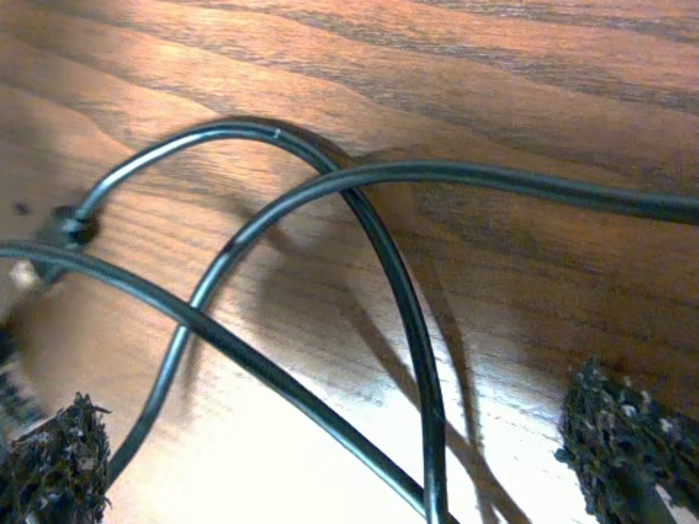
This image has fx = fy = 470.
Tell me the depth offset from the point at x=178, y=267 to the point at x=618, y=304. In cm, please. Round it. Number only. -4
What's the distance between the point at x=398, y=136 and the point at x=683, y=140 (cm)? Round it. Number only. 5
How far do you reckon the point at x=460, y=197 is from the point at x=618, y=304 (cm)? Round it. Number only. 4
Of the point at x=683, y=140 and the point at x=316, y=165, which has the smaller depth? point at x=683, y=140
